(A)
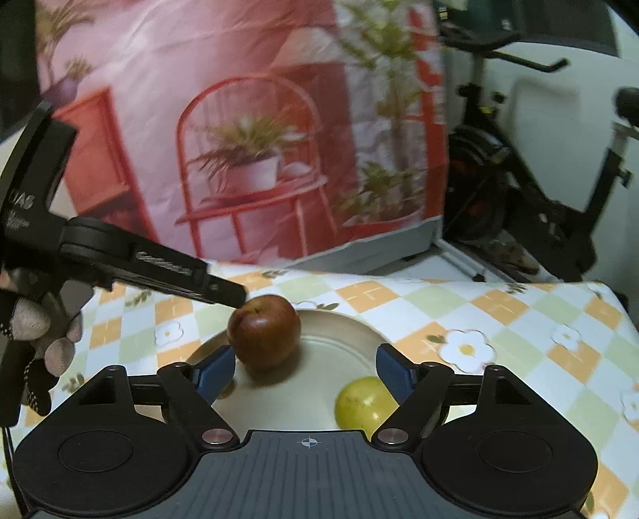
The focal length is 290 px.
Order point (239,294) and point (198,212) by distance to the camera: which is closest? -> Point (239,294).
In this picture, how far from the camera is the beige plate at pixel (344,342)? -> 26.4 cm.
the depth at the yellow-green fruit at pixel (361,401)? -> 17.9 cm.
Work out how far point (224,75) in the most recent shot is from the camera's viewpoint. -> 62.3 cm.
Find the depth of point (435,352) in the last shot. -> 24.9 cm.
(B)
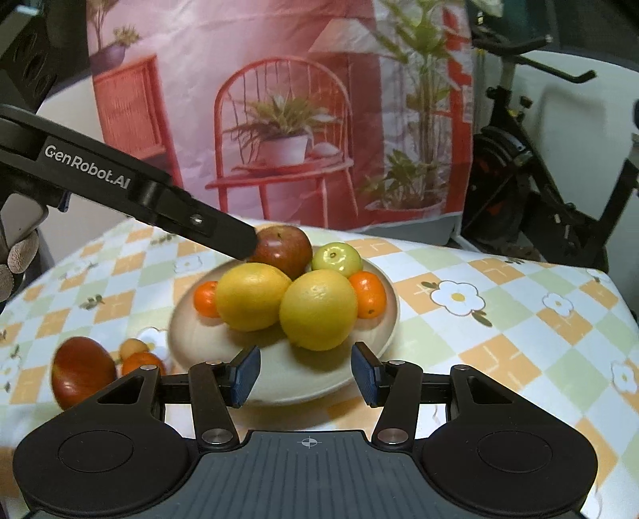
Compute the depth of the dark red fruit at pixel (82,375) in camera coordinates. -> 16.6 cm.
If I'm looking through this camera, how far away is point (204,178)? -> 81.5 cm.
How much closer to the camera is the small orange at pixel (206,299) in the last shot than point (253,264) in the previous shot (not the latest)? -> 66.5 cm.
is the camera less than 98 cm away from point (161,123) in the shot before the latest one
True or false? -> True.
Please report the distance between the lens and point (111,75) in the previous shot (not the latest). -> 50.2 cm.
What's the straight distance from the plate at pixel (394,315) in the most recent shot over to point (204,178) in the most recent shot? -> 77.0 cm.
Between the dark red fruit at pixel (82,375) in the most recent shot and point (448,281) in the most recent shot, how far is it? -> 34.5 cm.
